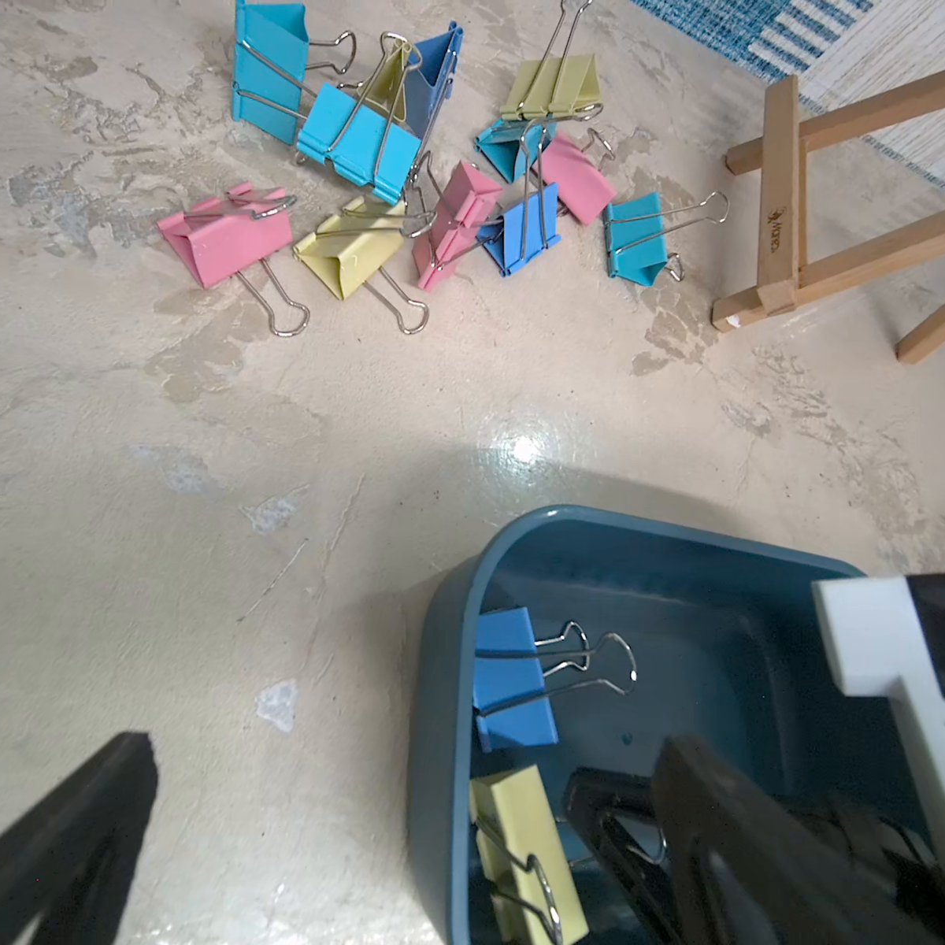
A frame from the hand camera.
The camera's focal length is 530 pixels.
(1) To line up with the blue binder clip at (x=265, y=34), should the gripper sidestep left or right?
Solution: left
(2) Looking at this image, is the blue binder clip at (x=265, y=34) placed to the right or the left of the pink binder clip at (x=470, y=194)?
Solution: left
(3) For moving the blue binder clip at (x=265, y=34) to the pink binder clip at (x=470, y=194), state the direction in the image: up or down.
Solution: down
